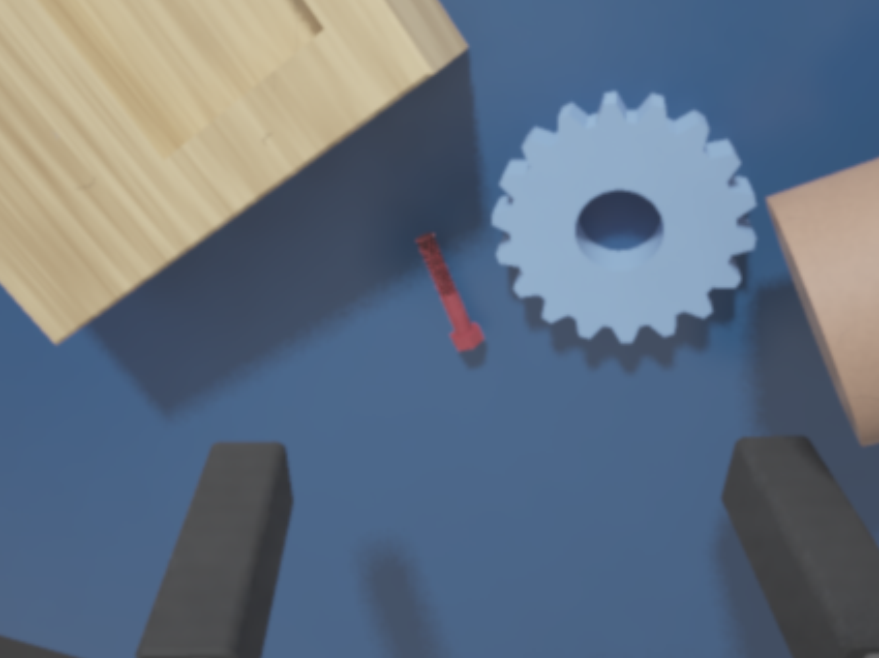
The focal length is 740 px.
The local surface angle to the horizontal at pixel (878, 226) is 57 degrees.
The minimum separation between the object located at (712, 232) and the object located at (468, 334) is 1.0 cm.
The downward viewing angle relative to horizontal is 58 degrees.
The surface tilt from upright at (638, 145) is 90 degrees.
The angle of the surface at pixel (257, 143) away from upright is 90 degrees.
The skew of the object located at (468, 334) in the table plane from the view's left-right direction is 68 degrees.
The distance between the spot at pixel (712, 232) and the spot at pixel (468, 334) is 4.1 cm.
